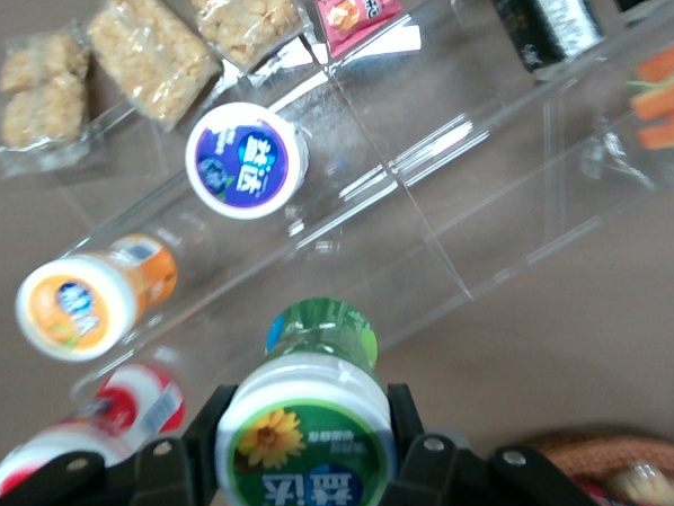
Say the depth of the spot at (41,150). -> 0.331 meters
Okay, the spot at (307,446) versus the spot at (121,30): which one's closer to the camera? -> the spot at (307,446)
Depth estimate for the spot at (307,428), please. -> 0.119 meters
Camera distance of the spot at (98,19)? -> 0.336 meters
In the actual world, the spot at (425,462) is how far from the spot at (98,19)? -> 0.388 meters
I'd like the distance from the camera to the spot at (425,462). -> 0.098 meters
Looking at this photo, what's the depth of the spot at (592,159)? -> 0.363 meters
